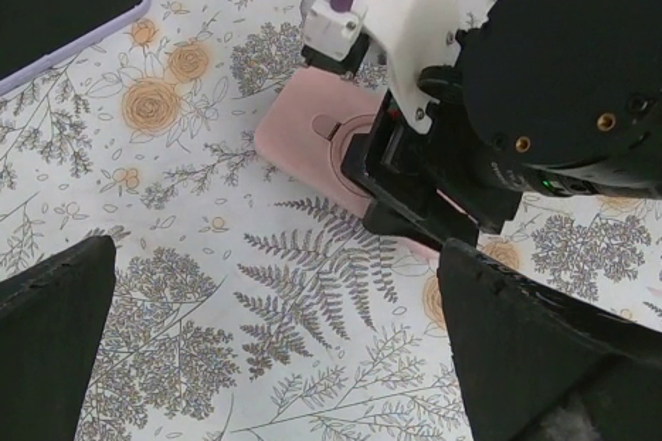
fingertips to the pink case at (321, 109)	22.6 cm.
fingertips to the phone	30.8 cm.
